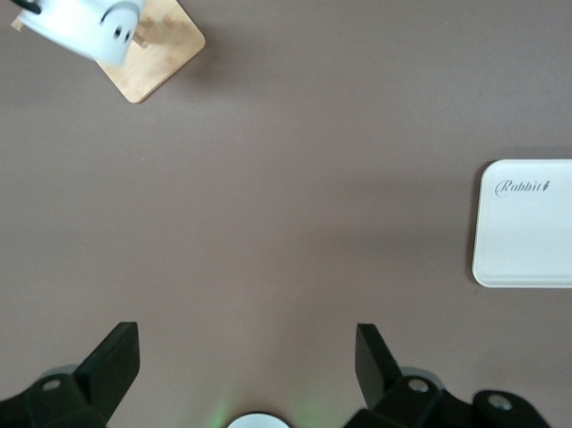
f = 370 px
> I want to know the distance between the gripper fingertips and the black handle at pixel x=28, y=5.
12.1 inches.
